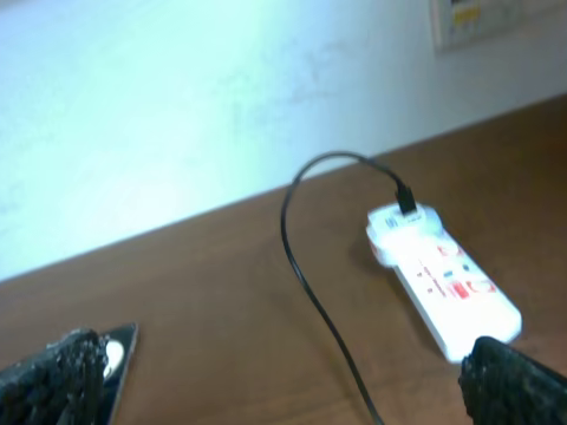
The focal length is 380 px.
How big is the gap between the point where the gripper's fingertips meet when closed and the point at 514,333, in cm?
27.4

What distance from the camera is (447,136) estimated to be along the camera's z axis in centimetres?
64.1

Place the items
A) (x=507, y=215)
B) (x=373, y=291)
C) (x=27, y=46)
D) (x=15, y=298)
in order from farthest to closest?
(x=15, y=298) → (x=27, y=46) → (x=507, y=215) → (x=373, y=291)

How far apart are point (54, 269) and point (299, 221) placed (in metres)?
0.430

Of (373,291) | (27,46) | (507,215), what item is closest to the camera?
(373,291)

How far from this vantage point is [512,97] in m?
0.643

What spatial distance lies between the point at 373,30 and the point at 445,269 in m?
0.389

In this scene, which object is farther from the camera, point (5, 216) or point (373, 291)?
point (5, 216)

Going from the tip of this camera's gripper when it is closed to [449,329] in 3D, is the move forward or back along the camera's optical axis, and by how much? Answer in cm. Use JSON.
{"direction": "forward", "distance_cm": 20.0}

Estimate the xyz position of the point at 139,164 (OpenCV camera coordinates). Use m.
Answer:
(-0.227, -0.076, 0.611)

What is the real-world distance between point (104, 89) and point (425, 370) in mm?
540

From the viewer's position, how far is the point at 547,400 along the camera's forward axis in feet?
0.218

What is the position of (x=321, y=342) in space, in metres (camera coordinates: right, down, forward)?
(0.036, 0.121, 0.354)

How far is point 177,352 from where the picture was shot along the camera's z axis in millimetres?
400

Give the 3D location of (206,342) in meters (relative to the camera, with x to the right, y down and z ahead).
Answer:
(-0.080, 0.136, 0.399)

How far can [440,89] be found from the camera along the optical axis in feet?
2.035

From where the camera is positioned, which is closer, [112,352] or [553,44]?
[112,352]

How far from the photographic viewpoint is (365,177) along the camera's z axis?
599 millimetres

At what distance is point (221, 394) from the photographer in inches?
13.29

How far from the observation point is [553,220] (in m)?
0.398

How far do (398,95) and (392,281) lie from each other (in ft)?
1.148

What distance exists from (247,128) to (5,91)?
34.2 centimetres

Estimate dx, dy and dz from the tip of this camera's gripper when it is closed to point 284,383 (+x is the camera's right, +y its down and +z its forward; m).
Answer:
(0.000, 0.112, 0.234)

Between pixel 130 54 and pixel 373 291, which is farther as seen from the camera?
pixel 130 54

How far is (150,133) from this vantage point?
0.591m

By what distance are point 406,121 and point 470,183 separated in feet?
0.602

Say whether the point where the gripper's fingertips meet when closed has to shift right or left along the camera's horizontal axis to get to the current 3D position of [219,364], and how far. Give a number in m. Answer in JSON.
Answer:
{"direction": "left", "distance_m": 0.063}
